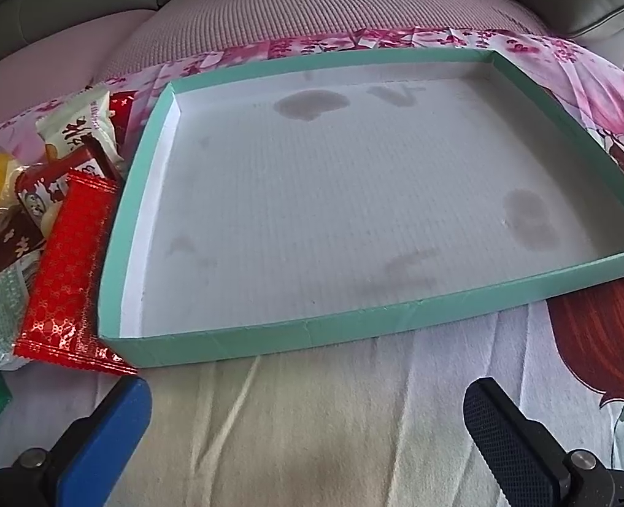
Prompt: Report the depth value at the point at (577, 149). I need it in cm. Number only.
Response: 21.0

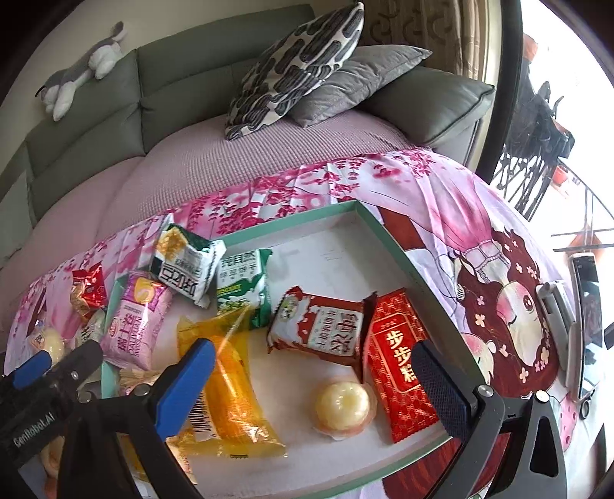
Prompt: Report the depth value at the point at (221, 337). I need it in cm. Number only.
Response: 14.9

